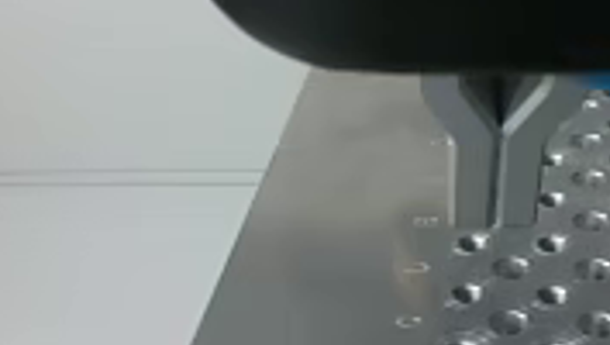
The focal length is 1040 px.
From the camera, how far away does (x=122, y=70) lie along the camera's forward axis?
149.0 cm

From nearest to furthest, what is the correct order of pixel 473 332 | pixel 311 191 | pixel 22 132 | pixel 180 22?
pixel 473 332, pixel 311 191, pixel 180 22, pixel 22 132

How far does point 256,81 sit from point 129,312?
356 mm

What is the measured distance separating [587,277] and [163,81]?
1272mm

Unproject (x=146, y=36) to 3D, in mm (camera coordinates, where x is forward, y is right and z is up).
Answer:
(1449, -214, 185)

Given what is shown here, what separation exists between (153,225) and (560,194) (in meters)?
1.254

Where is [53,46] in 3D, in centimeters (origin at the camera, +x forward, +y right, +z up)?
(148.8, -34.4, 17.4)

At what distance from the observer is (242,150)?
1.527 meters

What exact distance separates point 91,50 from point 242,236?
124.8 cm

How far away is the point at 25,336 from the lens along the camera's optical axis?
4.334ft

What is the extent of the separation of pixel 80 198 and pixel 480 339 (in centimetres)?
139.5

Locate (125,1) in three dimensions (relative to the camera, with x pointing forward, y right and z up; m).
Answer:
(1.425, -0.237, 0.228)

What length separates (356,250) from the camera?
0.267 m

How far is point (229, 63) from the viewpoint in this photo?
145.1 centimetres

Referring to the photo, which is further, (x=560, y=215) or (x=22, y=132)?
(x=22, y=132)

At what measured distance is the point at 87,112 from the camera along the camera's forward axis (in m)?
1.539

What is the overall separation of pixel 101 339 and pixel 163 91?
37.4cm

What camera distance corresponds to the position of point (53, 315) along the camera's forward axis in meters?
1.349

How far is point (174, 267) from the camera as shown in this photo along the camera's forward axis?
1.404 metres

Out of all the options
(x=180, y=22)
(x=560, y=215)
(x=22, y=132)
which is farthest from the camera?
(x=22, y=132)

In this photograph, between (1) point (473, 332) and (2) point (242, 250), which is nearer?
(1) point (473, 332)

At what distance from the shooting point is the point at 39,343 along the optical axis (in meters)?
1.309

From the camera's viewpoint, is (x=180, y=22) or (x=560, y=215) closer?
(x=560, y=215)
